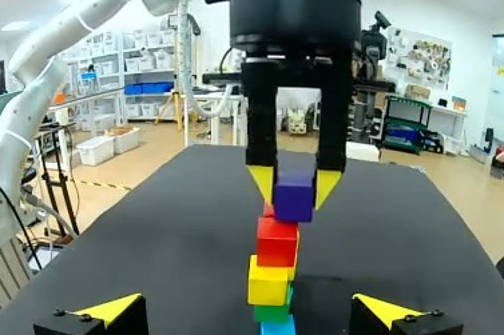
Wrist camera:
Q: In the real world, how wide is the red cube seen at (274, 235)? No need to be exact. Reply in plain English.
A: Best guess: 3 cm.
Q: Compute the depth of the red cube seen at (274, 235) in camera coordinates. No need to be exact. Reply in plain English.
A: I'd estimate 21 cm.
Q: Estimate the camera's range to the purple cube seen at (296, 188). No need to be exact. Reply in plain English.
A: The depth is 21 cm.
